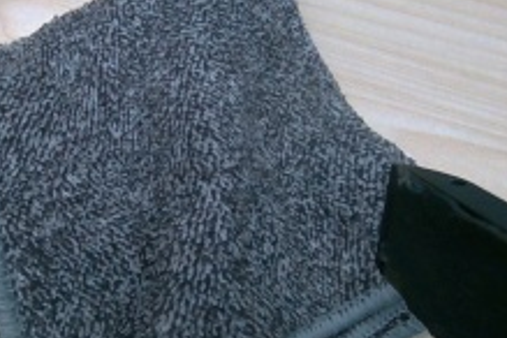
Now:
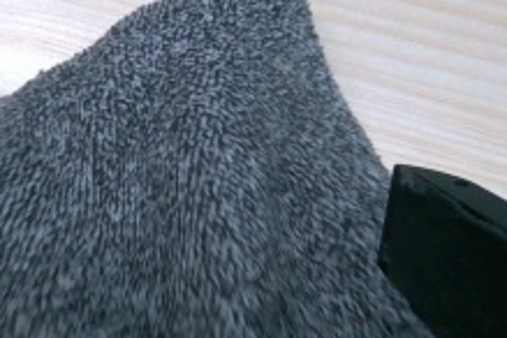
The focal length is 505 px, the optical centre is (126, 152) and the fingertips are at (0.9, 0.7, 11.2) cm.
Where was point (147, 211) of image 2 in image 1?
[143, 129]
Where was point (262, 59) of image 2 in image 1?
[244, 6]
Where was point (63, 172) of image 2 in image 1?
[73, 96]
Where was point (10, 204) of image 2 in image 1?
[28, 116]
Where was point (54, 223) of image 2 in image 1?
[64, 134]
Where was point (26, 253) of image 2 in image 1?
[41, 159]
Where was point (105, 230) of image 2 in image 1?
[107, 145]
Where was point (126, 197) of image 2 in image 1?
[125, 118]
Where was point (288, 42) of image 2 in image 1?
out of view
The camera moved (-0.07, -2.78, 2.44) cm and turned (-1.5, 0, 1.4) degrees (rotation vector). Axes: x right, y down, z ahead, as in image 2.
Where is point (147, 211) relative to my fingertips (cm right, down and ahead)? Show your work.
Same point in image 1: (143, 129)
Lens distortion: small
Without the rotation = (143, 129) rotated by (1.5, 0, -1.4) degrees = (142, 115)
Shift in y = 115 - 211 = -96 px
Pixels from centre = 115 - 152 = -37 px
Depth = (focal length * move down - pixels from centre * move ahead) / shift = (505 * (-2.78) - (-37) * 2.44) / (-96) = (-1403.9 - (-90.28)) / (-96) = -1313.62 / (-96) = 13.7 cm
Right of the camera = (x - centre x) * depth / focal length = (147 - 126) * 13.7 / 505 = 0.6 cm
Down from the camera = (y - centre y) * depth / focal length = (211 - 152) * 13.7 / 505 = 1.6 cm
From the fingertips = (right, down, depth) - fingertips = (0.6, 1.6, 13.7) - (0.9, 0.7, 11.2) = (-0.3, 0.9, 2.5) cm
Between the fingers? no
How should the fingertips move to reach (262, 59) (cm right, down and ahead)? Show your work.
Same point in image 1: (244, 6)
Lens distortion: small
Without the rotation = (244, 6) rotated by (1.5, 0, -1.4) degrees = (241, -11)
Shift in y = -11 - 59 = -70 px
Pixels from centre = -11 - 152 = -163 px
Depth = (focal length * move down - pixels from centre * move ahead) / shift = (505 * (-2.78) - (-163) * 2.44) / (-70) = (-1403.9 - (-397.72)) / (-70) = -1006.18 / (-70) = 14.4 cm
Right of the camera = (x - centre x) * depth / focal length = (262 - 126) * 14.4 / 505 = 3.9 cm
Down from the camera = (y - centre y) * depth / focal length = (59 - 152) * 14.4 / 505 = -2.7 cm
From the fingertips = (right, down, depth) - fingertips = (3.9, -2.7, 14.4) - (0.9, 0.7, 11.2) = (3.0, -3.4, 3.2) cm
Between the fingers? no
